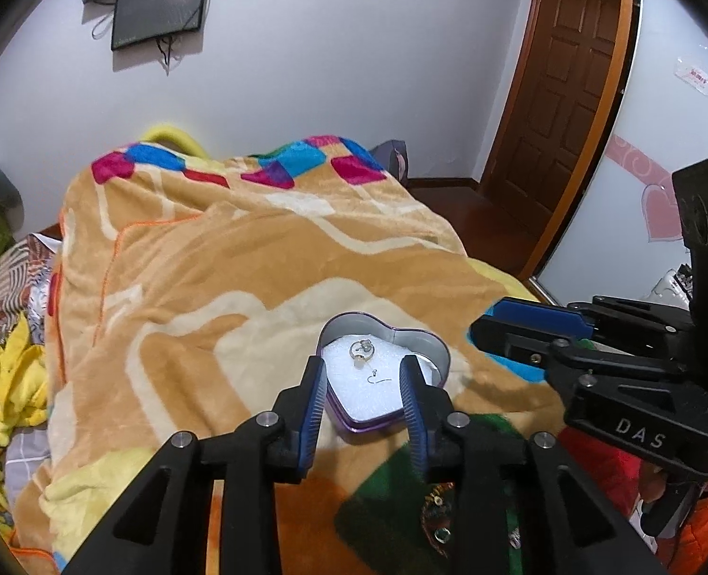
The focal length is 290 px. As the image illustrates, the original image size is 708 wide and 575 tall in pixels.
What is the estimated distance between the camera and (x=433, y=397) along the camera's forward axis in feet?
0.292

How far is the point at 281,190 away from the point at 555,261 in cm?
112.3

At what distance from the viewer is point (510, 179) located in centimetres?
172.1

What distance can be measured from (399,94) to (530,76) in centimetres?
94.8

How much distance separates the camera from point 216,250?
272 mm

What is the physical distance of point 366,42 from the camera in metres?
1.044

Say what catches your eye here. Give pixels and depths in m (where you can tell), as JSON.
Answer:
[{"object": "small hook", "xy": [378, 377], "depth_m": 0.204}, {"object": "ring", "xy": [361, 349]}, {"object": "blanket", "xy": [222, 271], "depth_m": 0.262}, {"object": "heart tin", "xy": [396, 335], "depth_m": 0.230}]

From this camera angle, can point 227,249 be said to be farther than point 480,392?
Yes

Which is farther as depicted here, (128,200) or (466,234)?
(466,234)

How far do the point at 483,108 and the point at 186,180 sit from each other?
1974 millimetres

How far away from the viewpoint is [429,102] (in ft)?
4.715

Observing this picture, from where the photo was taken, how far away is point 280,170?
642 millimetres

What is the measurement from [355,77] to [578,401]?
1.549 meters

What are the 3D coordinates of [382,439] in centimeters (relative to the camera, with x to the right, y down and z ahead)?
(1.9, 10.6, 18.3)

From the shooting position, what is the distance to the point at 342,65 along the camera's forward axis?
110.1cm

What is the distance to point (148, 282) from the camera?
0.283 m

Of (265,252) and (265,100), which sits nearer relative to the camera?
(265,252)

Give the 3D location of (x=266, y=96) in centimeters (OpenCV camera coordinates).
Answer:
(-40.6, -87.0, 107.5)
